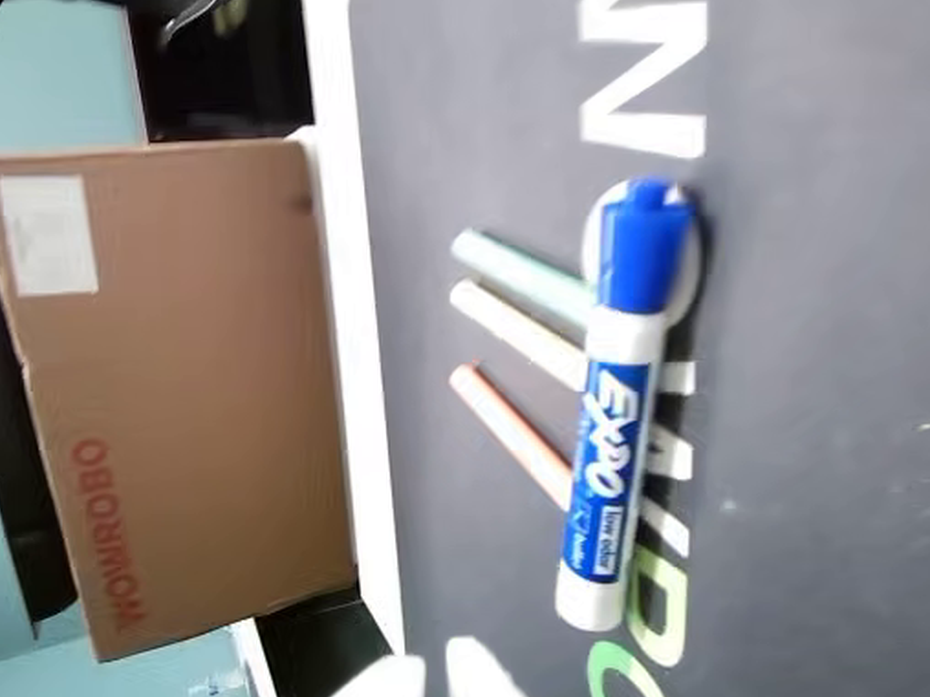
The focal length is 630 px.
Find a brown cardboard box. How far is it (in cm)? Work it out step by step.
Position in the image: (167, 392)
Edges: (136, 149), (245, 618)
Apparent size = √((245 − 136)² + (618 − 149)²) = 481 px
Real size ≈ 36.4 cm
Distance = focal length × real size / apparent size = 630 × 36.4 / 481 = 47.7 cm
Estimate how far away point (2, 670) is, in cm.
280.2
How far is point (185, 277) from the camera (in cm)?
43.1
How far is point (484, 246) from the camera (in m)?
0.21
